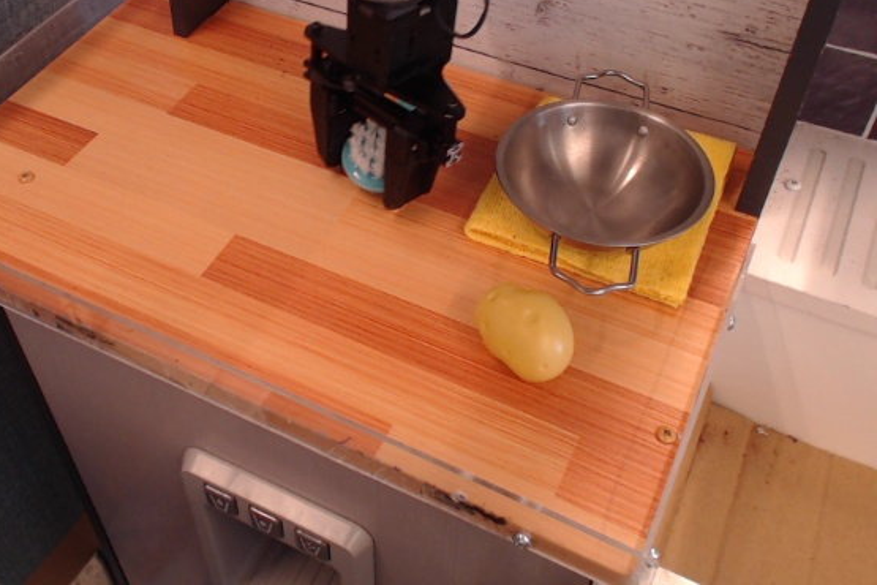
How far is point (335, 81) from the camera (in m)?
0.47
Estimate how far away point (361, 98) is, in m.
0.47
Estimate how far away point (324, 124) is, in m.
0.48
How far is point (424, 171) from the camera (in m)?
0.47
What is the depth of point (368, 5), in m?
0.42
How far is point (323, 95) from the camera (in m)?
0.47
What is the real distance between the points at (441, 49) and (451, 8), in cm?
2.1
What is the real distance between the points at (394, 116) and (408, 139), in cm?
2.2
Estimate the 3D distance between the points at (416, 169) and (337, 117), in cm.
5.9
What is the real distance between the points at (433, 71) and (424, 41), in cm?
1.5
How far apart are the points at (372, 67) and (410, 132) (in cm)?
3.5
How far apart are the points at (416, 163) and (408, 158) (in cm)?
0.5
